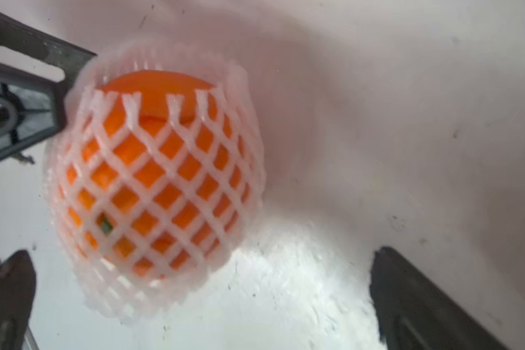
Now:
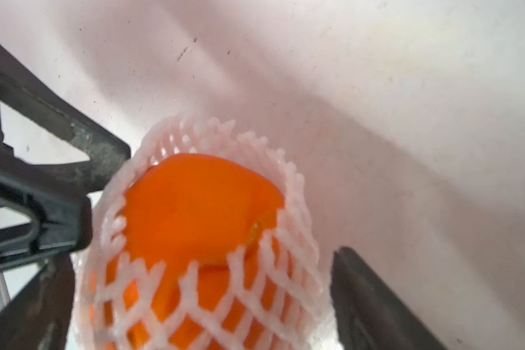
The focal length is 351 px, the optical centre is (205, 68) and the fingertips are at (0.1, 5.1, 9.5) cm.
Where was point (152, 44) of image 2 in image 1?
[119, 13]
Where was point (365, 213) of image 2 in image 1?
[310, 127]
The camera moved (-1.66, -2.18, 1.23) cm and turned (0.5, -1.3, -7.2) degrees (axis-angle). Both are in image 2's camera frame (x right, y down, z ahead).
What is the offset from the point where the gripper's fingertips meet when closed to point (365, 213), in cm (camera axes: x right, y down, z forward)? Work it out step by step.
In image 1: (310, 127)
Lens distortion: small, but non-square pixels can throw off triangulation
Depth ≈ 13.4 cm
Right of the camera ≈ 6.1 cm
Down from the camera ≈ 5.1 cm
Offset = (right, down, depth) - fingertips = (6.1, 5.1, 13.4) - (0.1, 5.1, 9.5) = (6.0, 0.0, 3.9) cm
Between the fingers? no
